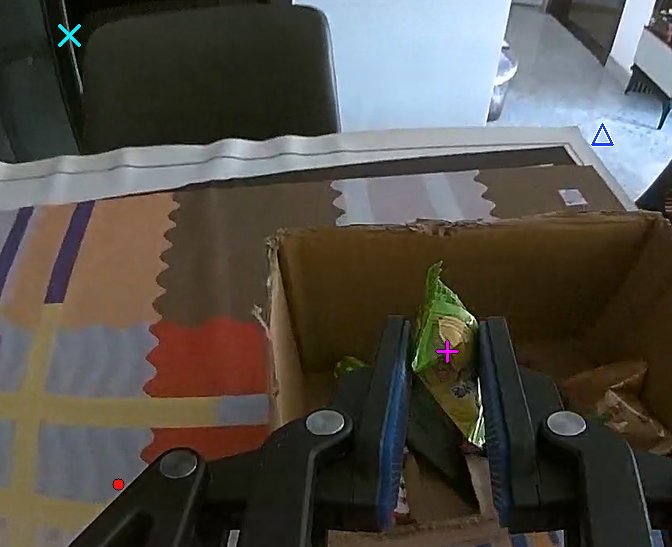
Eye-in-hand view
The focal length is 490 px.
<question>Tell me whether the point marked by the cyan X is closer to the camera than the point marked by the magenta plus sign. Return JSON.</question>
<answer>{"value": false}</answer>
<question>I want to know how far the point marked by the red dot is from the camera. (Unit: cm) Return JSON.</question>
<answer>{"value_cm": 30.3}</answer>
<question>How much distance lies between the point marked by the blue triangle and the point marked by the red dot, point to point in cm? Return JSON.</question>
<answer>{"value_cm": 217.8}</answer>
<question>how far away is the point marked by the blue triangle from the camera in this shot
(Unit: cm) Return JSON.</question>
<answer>{"value_cm": 185.3}</answer>
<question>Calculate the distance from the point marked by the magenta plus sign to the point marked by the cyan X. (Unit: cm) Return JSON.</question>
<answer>{"value_cm": 158.2}</answer>
